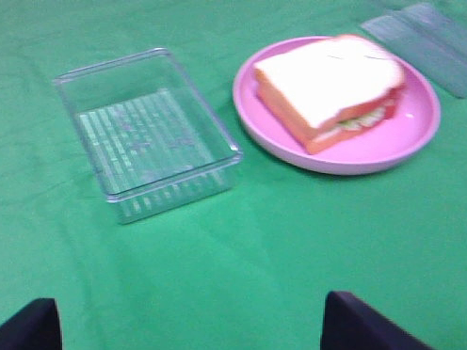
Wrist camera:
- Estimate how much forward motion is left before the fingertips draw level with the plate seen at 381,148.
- 14.5 inches.
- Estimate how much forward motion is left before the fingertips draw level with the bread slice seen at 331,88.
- 15.2 inches.
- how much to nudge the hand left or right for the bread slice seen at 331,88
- 6.0 inches right.
